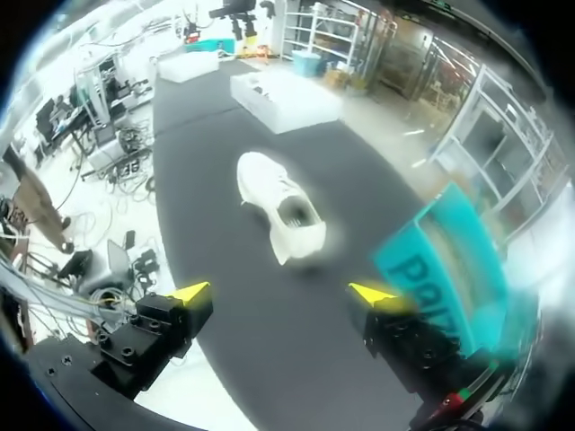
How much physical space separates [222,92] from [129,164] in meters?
1.39

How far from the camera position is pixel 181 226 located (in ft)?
1.24

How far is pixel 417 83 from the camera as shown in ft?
9.68

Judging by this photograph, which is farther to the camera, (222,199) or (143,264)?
(143,264)

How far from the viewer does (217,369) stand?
0.24 meters

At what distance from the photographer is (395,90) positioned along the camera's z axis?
353.2 cm

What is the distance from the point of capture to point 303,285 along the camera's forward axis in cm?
34.2

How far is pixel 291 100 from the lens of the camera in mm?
513

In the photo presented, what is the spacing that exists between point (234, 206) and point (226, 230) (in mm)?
61

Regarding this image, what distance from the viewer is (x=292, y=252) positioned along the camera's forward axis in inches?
12.31

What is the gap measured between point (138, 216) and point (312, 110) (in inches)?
55.17

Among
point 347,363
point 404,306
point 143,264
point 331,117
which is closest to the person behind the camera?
point 404,306

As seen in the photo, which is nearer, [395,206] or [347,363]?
[347,363]

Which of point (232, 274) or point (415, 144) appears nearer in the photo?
point (232, 274)

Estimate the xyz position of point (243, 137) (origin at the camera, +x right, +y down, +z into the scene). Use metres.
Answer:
(-0.119, -0.248, 0.543)

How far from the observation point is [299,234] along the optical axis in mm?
284

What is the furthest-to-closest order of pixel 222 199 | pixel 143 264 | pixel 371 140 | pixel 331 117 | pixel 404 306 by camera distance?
pixel 371 140
pixel 143 264
pixel 331 117
pixel 222 199
pixel 404 306

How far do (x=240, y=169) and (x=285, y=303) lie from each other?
0.979 ft

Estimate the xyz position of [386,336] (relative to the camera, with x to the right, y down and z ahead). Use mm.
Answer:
(42, 48, 56)

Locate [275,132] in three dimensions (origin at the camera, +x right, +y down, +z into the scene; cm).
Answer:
(-2.0, -27.3, 56.3)

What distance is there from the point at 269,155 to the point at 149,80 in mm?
4239

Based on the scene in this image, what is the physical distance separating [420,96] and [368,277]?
6.04 m

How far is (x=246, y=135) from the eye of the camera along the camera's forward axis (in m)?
0.55
